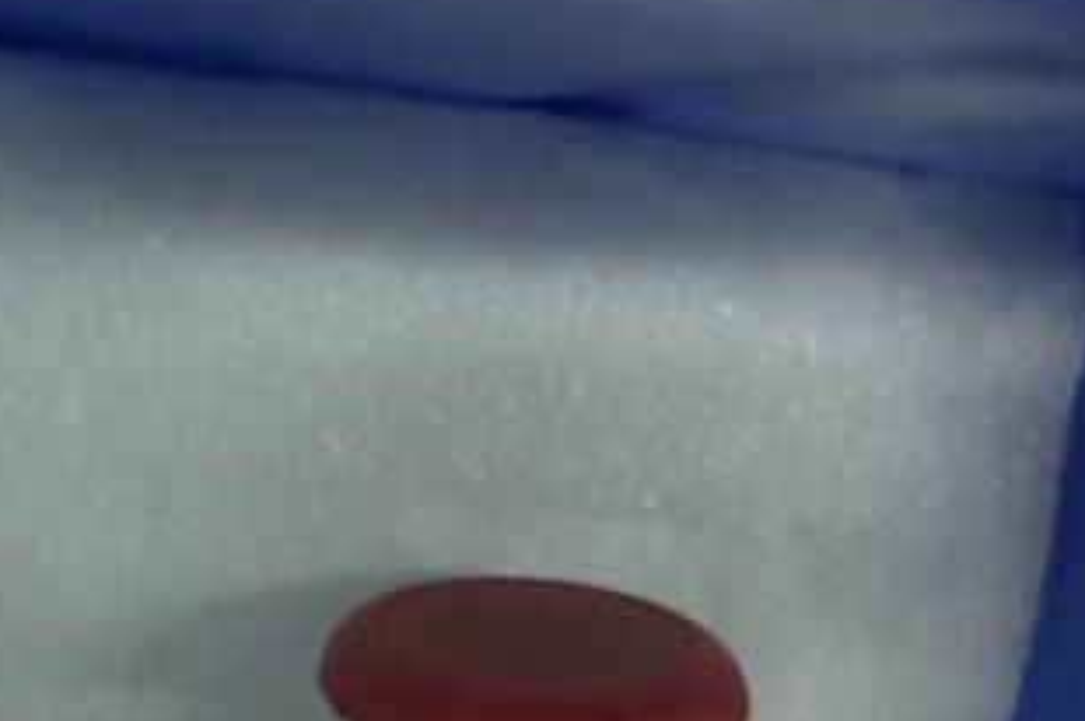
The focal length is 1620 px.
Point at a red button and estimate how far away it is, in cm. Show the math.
Pixel: (526, 698)
Edges: (330, 700), (747, 700)
Size in pixels = 747 - 330 = 417 px
True size ≈ 3.7 cm
Depth = focal length * true size / size in pixels = 1620 * 3.7 / 417 = 14.4 cm
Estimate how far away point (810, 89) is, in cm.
11.0
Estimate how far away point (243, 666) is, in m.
0.167
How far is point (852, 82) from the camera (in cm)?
10.1
